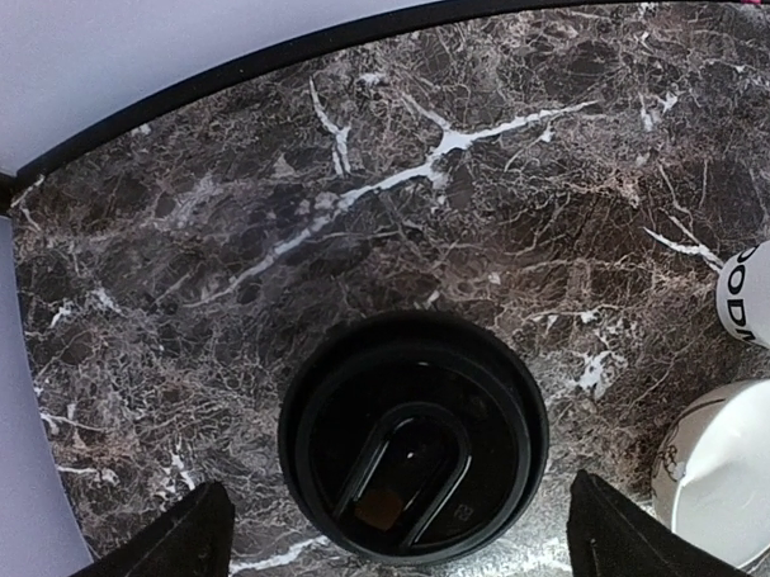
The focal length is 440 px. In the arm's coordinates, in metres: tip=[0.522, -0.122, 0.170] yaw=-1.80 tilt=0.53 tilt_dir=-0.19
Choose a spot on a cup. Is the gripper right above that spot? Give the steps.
Cup: at (763, 282)
Going straight down, the gripper lands at: (402, 471)
Gap right in the picture ≈ 0.202 m
Gap up in the picture ≈ 0.056 m
Picture right, in the arm's axes = (cos(yaw), sin(yaw)) = (cos(-1.80), sin(-1.80)) = (-0.227, -0.974)
Picture up, in the arm's axes = (-sin(yaw), cos(yaw)) = (0.974, -0.227)
Move = gap right × picture right + gap up × picture up = 0.202 × (-0.227, -0.974) + 0.056 × (0.974, -0.227) = (0.009, -0.209) m
Target = tip + move = (0.522, -0.122) + (0.009, -0.209) = (0.531, -0.331) m
Length of the move = √(0.009² + (-0.209)²) = 0.209 m
Lined up (within 0.02 m)? 0.209 ≥ 0.02, so no
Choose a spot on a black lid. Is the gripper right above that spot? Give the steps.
Black lid: at (414, 421)
Going straight down, the gripper lands at: (402, 471)
Gap right in the picture ≈ 0.003 m
Gap up in the picture ≈ 0.016 m
Picture right, in the arm's axes = (cos(yaw), sin(yaw)) = (cos(-1.80), sin(-1.80)) = (-0.227, -0.974)
Picture up, in the arm's axes = (-sin(yaw), cos(yaw)) = (0.974, -0.227)
Move = gap right × picture right + gap up × picture up = 0.003 × (-0.227, -0.974) + 0.016 × (0.974, -0.227) = (0.015, -0.007) m
Target = tip + move = (0.522, -0.122) + (0.015, -0.007) = (0.537, -0.129) m
Length of the move = √(0.015² + (-0.007)²) = 0.017 m
Lined up (within 0.02 m)? 0.017 < 0.02, so yes
